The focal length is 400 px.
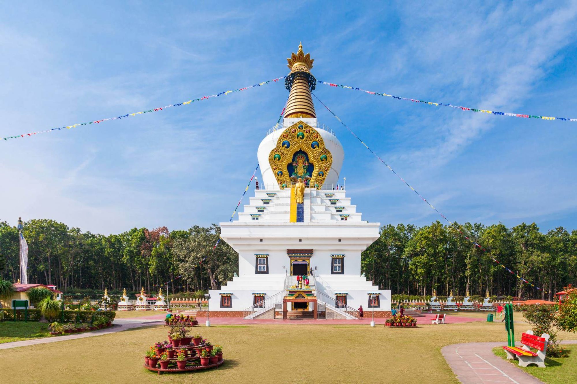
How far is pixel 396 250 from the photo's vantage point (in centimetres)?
6128

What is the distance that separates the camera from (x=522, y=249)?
54.2 metres

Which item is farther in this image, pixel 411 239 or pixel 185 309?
pixel 411 239

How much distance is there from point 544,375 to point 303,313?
62.6ft

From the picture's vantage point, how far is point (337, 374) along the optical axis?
11945 millimetres

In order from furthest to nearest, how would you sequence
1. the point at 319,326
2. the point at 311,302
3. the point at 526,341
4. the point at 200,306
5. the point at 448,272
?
the point at 448,272
the point at 200,306
the point at 311,302
the point at 319,326
the point at 526,341

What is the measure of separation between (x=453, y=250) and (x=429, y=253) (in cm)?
486

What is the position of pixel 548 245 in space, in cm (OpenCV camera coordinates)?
(3544, 731, 5453)

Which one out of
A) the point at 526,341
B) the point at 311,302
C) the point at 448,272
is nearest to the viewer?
the point at 526,341

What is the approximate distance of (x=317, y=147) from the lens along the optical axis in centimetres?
4156

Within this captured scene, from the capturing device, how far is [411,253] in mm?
57938

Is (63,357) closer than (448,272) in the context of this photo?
Yes

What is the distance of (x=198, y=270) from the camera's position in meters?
64.1

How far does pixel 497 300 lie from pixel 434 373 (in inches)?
1698

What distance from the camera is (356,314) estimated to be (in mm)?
30422

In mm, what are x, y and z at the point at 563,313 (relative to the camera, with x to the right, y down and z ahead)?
(10176, 4513, 14836)

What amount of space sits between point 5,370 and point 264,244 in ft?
75.9

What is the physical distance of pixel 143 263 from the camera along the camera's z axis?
6650 cm

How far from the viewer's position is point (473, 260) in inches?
2119

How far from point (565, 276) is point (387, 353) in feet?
180

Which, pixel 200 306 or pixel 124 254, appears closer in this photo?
pixel 200 306

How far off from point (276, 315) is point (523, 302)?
2845 cm

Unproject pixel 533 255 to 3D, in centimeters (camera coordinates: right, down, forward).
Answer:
(3131, 814, 5112)
